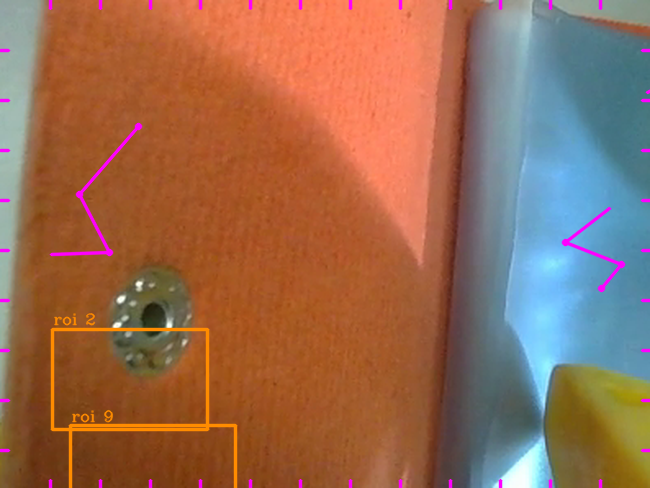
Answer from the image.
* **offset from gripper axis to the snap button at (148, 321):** 1.8 centimeters to the left, 3.8 centimeters up
